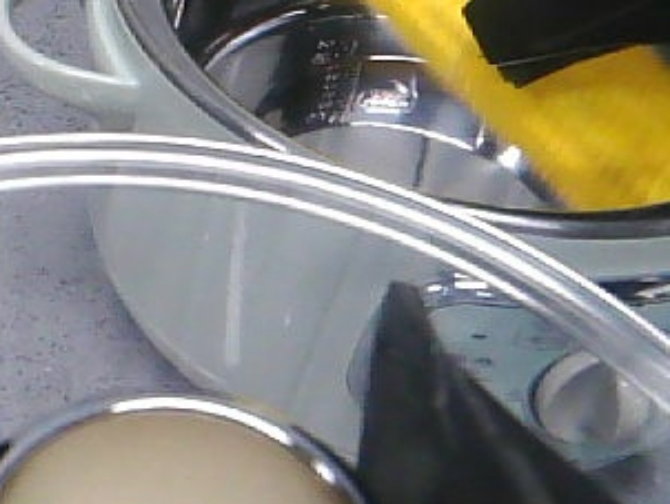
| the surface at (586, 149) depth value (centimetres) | 36 |
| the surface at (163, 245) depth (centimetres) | 32 |
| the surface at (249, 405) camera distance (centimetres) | 11 |
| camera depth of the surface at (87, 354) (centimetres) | 38 |
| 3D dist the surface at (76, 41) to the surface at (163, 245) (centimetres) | 22 |
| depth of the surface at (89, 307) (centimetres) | 40 |
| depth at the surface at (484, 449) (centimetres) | 10 |
